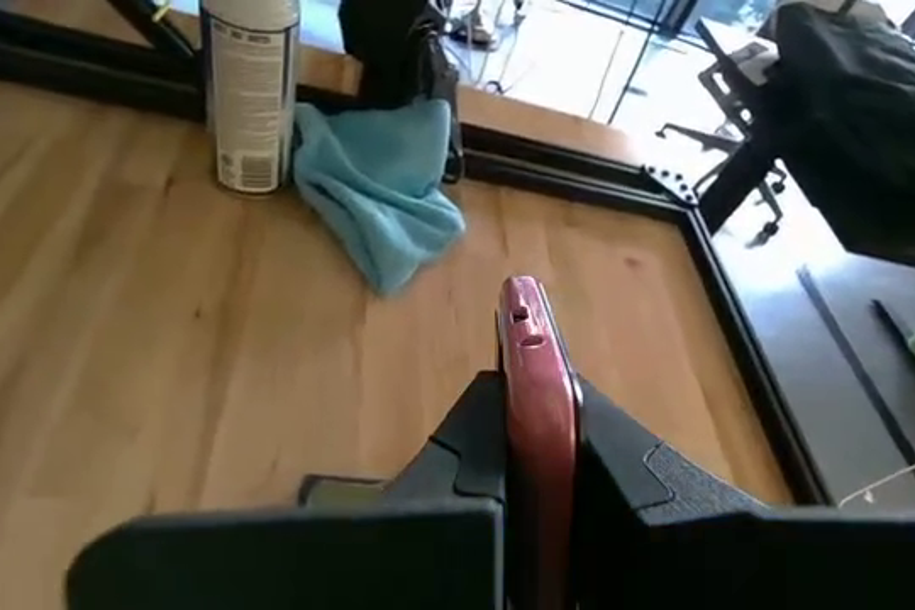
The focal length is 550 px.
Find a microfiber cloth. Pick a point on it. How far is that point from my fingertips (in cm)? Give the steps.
Where the fingertips would meet: at (542, 397), depth ≈ 10.9 cm
Microfiber cloth: at (370, 158), depth ≈ 48.5 cm
Forward = object depth − fingertip depth = 48.5 − 10.9 = 37.6 cm
Right of the fingertips ≈ -11.6 cm
Down from the fingertips ≈ -14.9 cm
Distance = √(forward² + right² + down²) = √(37.6² + (-11.6)² + (-14.9)²) = 42.1 cm
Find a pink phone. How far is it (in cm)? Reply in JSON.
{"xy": [543, 388], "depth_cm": 8.1}
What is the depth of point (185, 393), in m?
0.350
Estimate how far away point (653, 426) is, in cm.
46.1
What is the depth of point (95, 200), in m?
0.416
